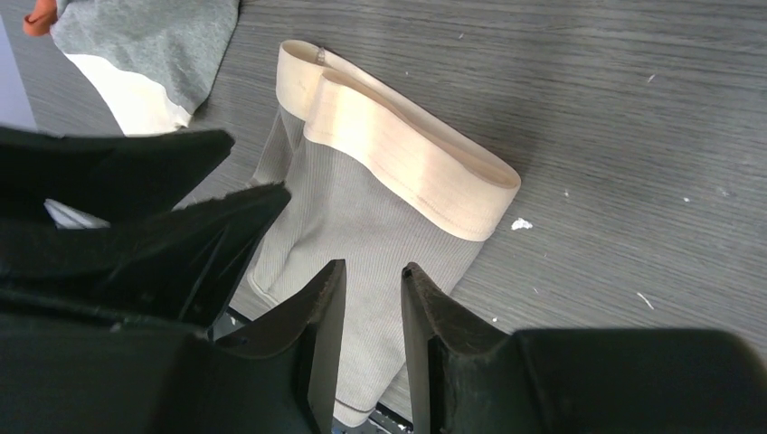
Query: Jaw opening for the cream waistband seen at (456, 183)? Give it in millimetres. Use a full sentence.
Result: The width across the cream waistband seen at (456, 183) works out to 42 mm.
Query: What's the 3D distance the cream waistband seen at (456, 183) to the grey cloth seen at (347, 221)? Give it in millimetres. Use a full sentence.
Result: The vector from the cream waistband seen at (456, 183) to the grey cloth seen at (347, 221) has a length of 91 mm.
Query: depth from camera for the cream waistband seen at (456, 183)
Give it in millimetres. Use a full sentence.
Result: The estimated depth of the cream waistband seen at (456, 183) from the camera is 185 mm.
